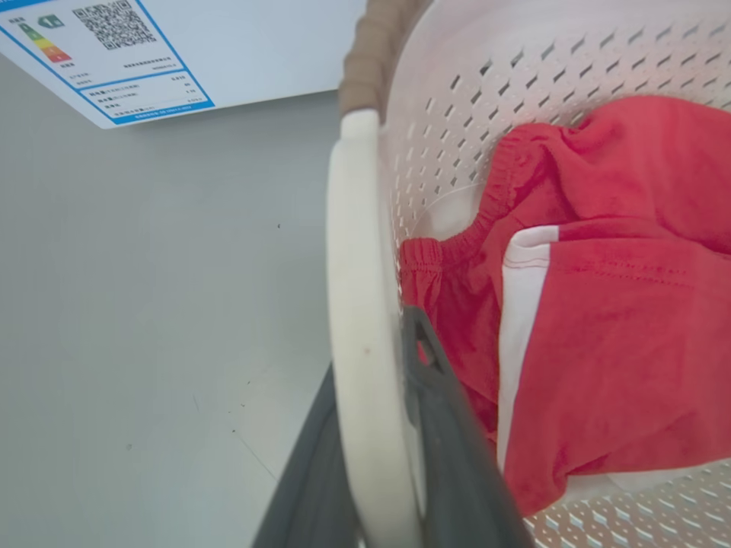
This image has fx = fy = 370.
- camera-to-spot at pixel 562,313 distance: 14.2 cm.
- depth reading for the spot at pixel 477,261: 17.5 cm.
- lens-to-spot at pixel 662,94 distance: 16.0 cm.
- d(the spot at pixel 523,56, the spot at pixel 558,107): 3.8 cm.
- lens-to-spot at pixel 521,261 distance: 14.8 cm.
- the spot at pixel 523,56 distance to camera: 13.7 cm.
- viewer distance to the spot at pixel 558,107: 16.2 cm.
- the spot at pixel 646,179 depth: 14.7 cm.
